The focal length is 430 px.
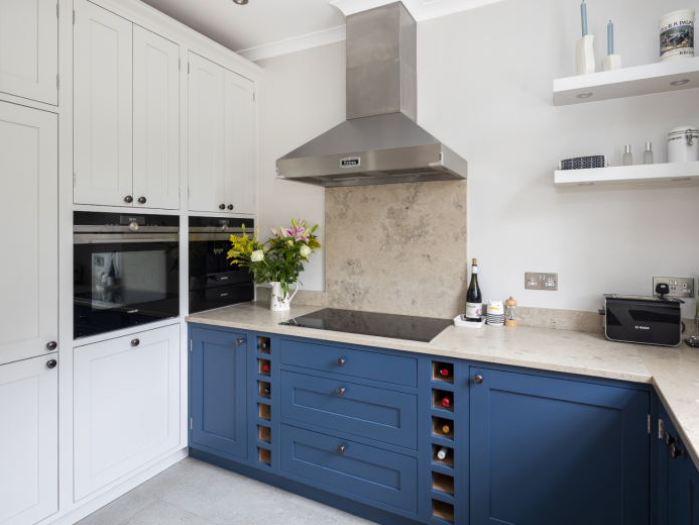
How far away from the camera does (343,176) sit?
242 centimetres

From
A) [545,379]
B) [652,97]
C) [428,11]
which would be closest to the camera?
[545,379]

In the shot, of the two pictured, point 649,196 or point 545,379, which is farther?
point 649,196

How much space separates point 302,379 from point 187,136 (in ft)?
5.10

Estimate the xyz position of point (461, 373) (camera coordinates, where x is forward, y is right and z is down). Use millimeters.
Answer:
(1805, 469, 464)

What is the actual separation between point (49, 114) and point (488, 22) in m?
2.22

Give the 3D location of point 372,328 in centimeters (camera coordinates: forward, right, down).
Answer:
(220, 12, 34)

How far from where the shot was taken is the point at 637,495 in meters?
1.53

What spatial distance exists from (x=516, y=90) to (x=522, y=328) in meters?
1.25

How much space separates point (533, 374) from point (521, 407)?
0.48 ft

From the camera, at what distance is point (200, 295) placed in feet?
8.63

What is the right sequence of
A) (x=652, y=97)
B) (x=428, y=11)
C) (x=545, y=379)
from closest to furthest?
(x=545, y=379) < (x=652, y=97) < (x=428, y=11)

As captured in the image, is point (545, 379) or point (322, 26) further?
point (322, 26)

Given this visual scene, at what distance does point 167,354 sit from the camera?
244 cm

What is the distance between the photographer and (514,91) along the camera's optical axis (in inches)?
90.2

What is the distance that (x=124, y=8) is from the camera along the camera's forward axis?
2.12m

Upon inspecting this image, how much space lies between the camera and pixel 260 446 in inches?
91.6

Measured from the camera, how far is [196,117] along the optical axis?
257 centimetres

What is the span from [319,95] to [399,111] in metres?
0.78

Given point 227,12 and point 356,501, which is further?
point 227,12

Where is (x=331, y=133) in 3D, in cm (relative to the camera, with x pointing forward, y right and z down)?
(236, -10, -71)

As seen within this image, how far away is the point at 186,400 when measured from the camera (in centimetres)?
257

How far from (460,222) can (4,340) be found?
7.23ft
